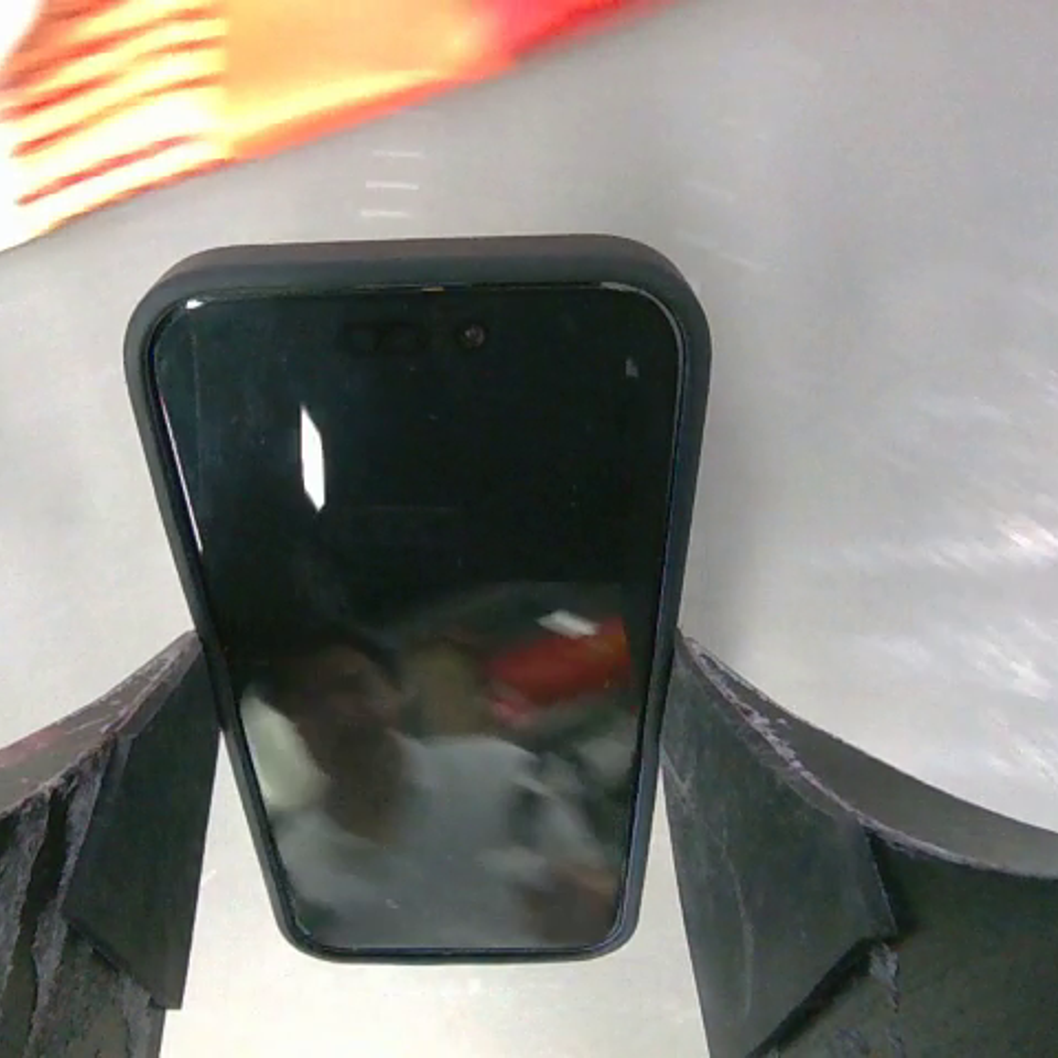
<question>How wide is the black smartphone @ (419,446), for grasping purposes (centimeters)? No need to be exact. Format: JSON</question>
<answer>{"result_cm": 7}</answer>
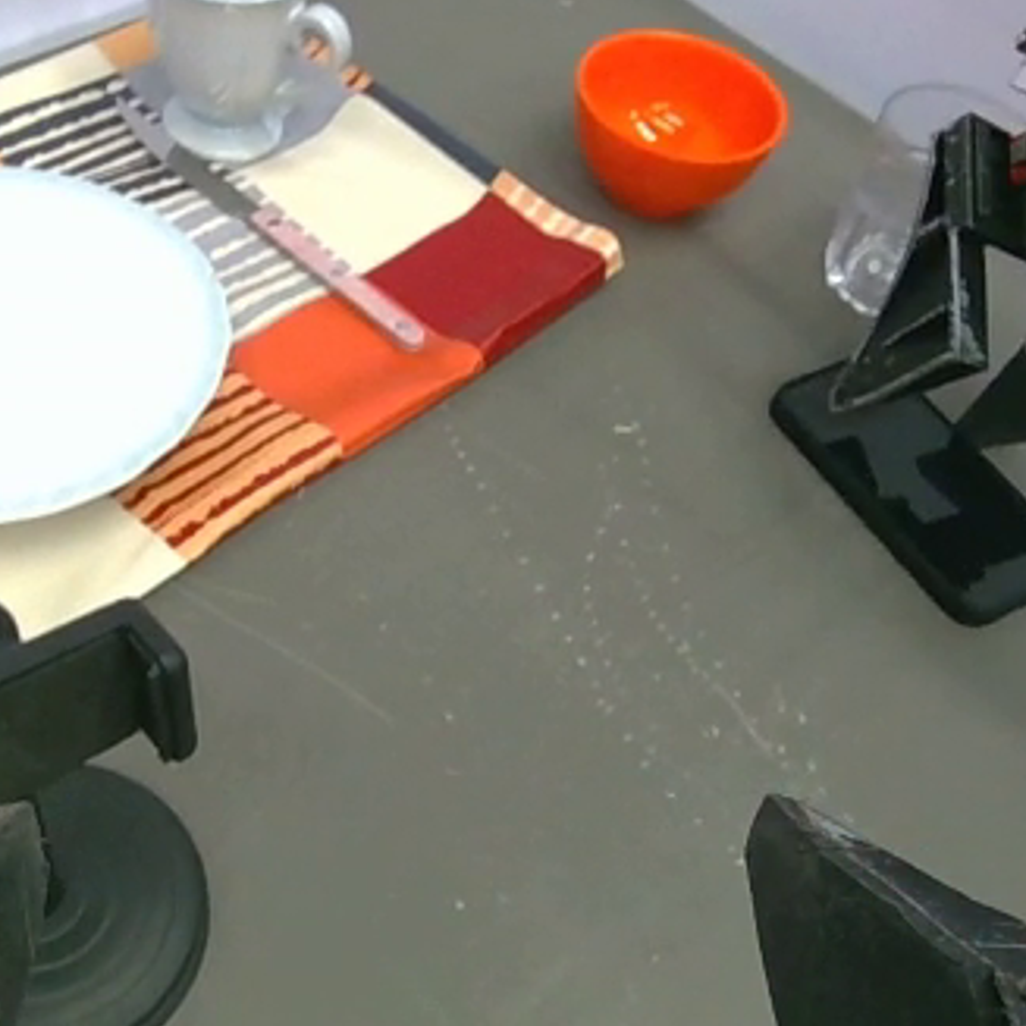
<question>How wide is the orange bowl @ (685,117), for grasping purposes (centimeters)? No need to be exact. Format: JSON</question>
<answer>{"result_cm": 11}</answer>
